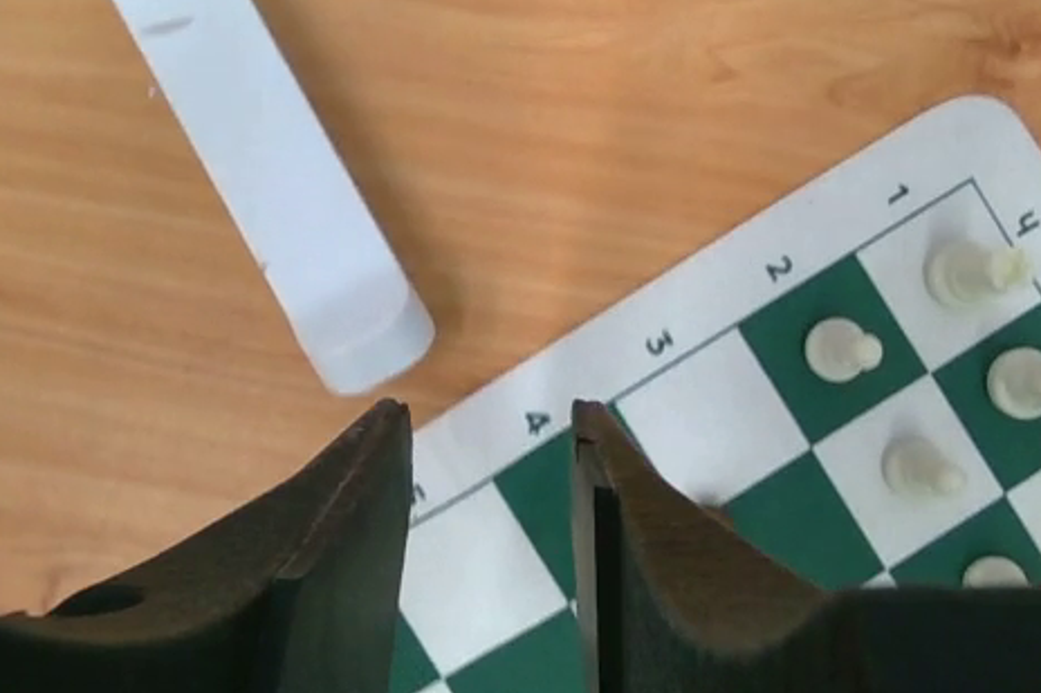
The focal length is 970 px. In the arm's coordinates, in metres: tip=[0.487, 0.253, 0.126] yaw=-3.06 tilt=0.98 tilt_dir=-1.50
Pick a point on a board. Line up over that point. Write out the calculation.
Board: at (763, 438)
Going straight down, the gripper lands at: (493, 418)
Offset right in the picture ≈ 0.070 m
Offset up in the picture ≈ -0.005 m
Picture right, in the arm's axes = (cos(yaw), sin(yaw)) = (cos(-3.06), sin(-3.06)) = (-0.997, -0.082)
Picture up, in the arm's axes = (-sin(yaw), cos(yaw)) = (0.082, -0.997)
Move = offset right × picture right + offset up × picture up = 0.070 × (-0.997, -0.082) + (-0.005) × (0.082, -0.997) = (-0.070, -0.001) m
Goal = tip + move = (0.487, 0.253) + (-0.070, -0.001) = (0.417, 0.252) m
Length of the move = √((-0.070)² + (-0.001)²) = 0.070 m
Lined up already (within 0.02 m)? 0.070 ≥ 0.02, so no
